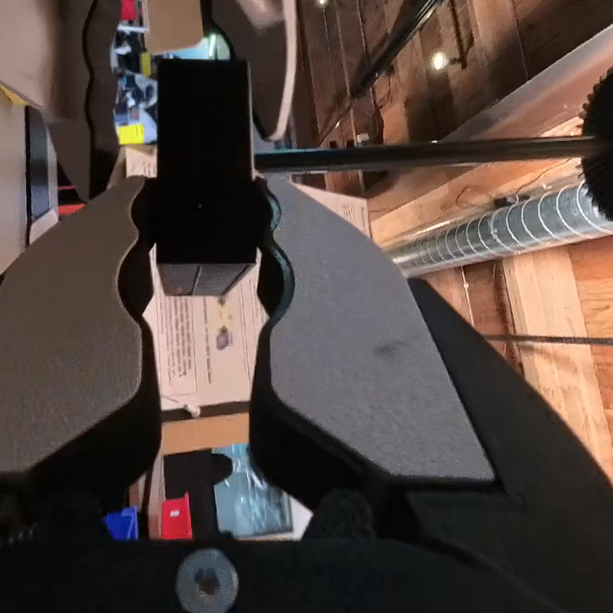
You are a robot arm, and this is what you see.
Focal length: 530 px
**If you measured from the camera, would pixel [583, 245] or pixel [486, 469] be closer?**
pixel [486, 469]

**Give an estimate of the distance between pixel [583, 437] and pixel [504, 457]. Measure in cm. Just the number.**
407.2

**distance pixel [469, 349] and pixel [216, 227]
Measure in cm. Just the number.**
5.9

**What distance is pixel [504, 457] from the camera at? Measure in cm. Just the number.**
7.6

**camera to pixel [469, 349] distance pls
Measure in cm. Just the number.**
8.9

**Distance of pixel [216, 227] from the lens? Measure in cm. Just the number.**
11.9

